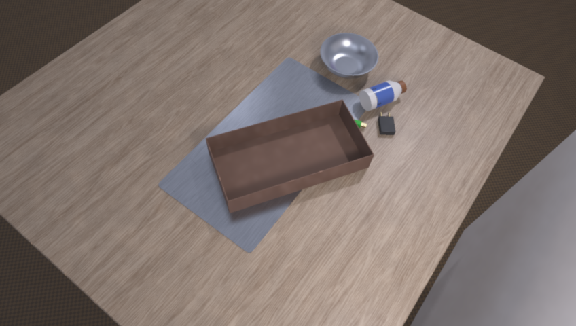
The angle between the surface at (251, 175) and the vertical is 90 degrees.
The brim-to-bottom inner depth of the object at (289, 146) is 5.1 cm.
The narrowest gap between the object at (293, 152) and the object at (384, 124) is 6.3 cm.
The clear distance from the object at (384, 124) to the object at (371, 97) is 1.2 cm.
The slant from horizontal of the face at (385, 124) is 0 degrees.
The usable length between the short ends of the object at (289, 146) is 30.6 cm.
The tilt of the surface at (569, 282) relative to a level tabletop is 90 degrees.
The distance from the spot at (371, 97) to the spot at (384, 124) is 6.8 cm.
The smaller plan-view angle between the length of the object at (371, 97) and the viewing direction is 58 degrees.
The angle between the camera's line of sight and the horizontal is 59 degrees.
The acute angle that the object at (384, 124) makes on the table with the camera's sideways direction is 90 degrees.
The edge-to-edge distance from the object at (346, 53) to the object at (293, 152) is 8.1 cm.
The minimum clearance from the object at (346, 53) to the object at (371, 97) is 3.6 cm.
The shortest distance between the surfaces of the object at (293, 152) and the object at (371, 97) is 6.1 cm.
